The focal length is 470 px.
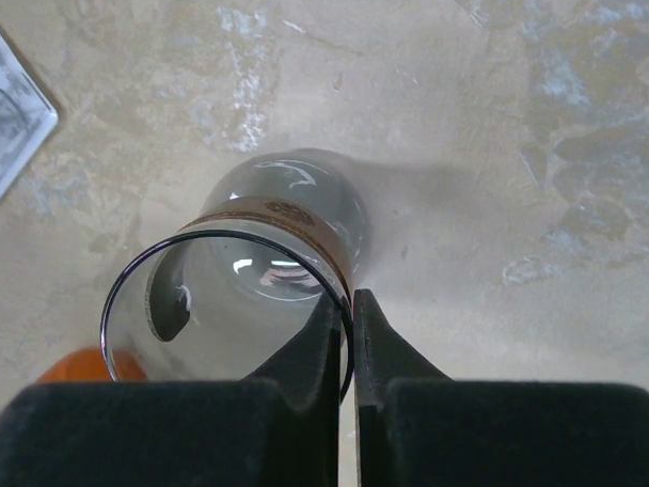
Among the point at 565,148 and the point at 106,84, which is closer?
the point at 565,148

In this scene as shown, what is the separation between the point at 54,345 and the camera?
362mm

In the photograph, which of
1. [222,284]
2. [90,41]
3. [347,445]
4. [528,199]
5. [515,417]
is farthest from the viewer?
[90,41]

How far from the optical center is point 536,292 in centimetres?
22.9

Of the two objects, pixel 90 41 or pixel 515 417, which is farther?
pixel 90 41

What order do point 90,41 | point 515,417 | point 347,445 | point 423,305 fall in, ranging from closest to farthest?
point 515,417 < point 347,445 < point 423,305 < point 90,41

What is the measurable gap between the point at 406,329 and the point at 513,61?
0.483ft

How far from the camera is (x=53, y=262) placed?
337 mm

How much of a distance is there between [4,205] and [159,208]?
0.13 m

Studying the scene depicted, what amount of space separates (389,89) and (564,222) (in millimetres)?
107

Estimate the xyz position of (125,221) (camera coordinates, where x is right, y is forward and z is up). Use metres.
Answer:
(-0.127, 0.305, 0.014)

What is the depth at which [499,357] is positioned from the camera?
24.5 cm

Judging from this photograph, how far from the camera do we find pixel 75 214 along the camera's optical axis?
31.8 cm

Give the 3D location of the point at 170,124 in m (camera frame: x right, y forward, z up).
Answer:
(-0.089, 0.275, 0.069)

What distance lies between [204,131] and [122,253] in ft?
0.35

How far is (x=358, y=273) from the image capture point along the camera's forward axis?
0.854 feet

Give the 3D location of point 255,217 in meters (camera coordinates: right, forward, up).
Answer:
(-0.022, 0.152, 0.008)

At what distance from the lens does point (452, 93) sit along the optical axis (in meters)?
0.22

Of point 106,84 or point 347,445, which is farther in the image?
point 106,84

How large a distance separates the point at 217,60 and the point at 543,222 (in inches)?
7.47

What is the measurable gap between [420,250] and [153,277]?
0.458 ft

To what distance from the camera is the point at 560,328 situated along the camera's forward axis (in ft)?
0.76

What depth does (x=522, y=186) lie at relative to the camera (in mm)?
218
